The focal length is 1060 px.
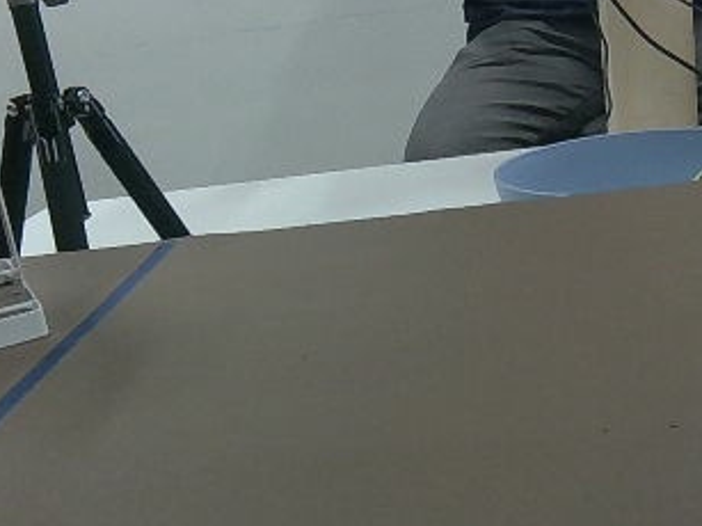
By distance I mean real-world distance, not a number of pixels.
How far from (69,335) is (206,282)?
0.08 meters

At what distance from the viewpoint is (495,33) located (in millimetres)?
1531

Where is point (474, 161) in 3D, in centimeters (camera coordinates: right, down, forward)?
(14.7, -12.1, 127.0)

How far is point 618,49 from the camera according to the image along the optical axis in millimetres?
1177

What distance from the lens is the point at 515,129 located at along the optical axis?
4.552 ft

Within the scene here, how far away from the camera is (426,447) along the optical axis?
1.146ft

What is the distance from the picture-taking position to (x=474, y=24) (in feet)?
5.44

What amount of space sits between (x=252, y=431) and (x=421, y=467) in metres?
0.07

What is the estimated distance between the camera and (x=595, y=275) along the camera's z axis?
49.3cm

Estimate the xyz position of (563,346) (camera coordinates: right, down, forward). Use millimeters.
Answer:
(84, 33, 416)

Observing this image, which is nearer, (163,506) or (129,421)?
(163,506)

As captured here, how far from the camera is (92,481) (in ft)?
1.19

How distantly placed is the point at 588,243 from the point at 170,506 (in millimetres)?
285

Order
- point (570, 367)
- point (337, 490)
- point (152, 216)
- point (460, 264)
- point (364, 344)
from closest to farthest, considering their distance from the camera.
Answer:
point (337, 490) → point (570, 367) → point (364, 344) → point (460, 264) → point (152, 216)

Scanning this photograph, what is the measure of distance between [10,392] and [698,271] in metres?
0.31

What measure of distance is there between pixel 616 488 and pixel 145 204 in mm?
643

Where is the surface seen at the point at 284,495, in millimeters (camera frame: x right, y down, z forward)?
(-21, 73, 333)

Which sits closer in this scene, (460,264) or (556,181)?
(460,264)

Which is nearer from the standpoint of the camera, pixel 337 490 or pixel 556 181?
pixel 337 490

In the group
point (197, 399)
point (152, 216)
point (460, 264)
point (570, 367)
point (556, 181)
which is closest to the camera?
point (570, 367)

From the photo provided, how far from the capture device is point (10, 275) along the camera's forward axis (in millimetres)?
618

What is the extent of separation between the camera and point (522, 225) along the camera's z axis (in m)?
0.59

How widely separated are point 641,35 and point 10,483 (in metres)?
0.96
